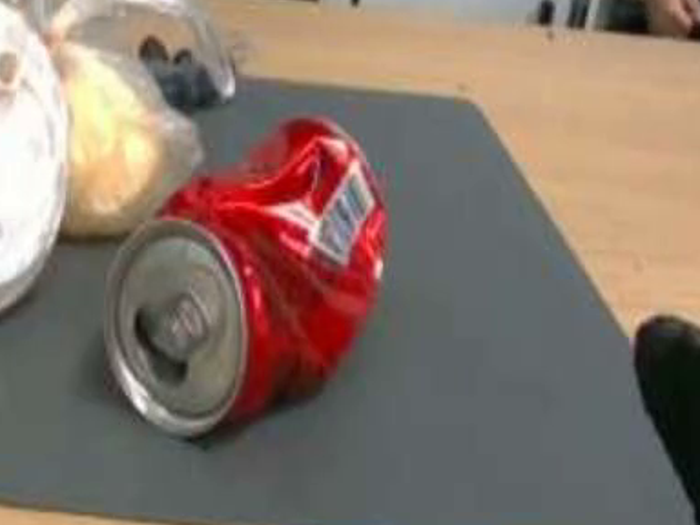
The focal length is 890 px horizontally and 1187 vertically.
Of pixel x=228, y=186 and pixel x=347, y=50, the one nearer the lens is pixel x=228, y=186.
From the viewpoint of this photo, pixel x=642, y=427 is 0.31 meters away.
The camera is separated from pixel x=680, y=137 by 0.59 meters.
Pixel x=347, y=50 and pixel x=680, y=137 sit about 0.24 meters from each other.
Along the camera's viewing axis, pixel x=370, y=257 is 0.35 meters out.
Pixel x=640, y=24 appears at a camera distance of 1.98 meters.
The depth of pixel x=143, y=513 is 0.24 meters.
